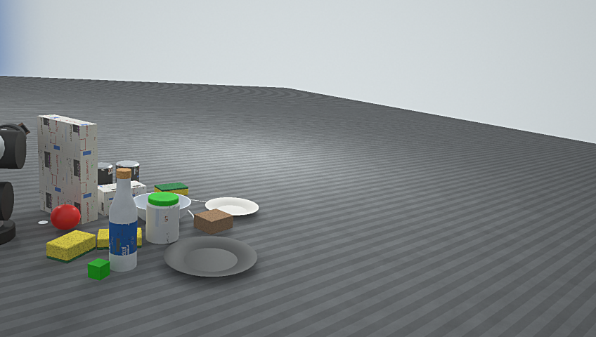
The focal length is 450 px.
Out of the sponge at pixel (172, 188) and the plate at pixel (210, 256), which one is the farther away?
Answer: The sponge
How far from the sponge at pixel (172, 188) is the box at pixel (213, 221)?
Answer: 0.35 metres
How big is the depth gap between the box at pixel (213, 221) and point (585, 326)?
Answer: 0.27 metres
What is the distance between the plate at pixel (210, 256) and point (104, 176), measured point to point?
Answer: 0.50 metres
Is point (53, 201) less than 2 metres from the camera?
Answer: Yes
Give an estimate of the distance between point (585, 326) and point (71, 248).
Answer: 1.17 metres
Looking at this photo, would you say point (71, 248) is nearer to the camera than point (76, 215)?
Answer: Yes
Give an estimate of the distance between point (141, 224) and point (53, 201).
Answer: 0.26 metres
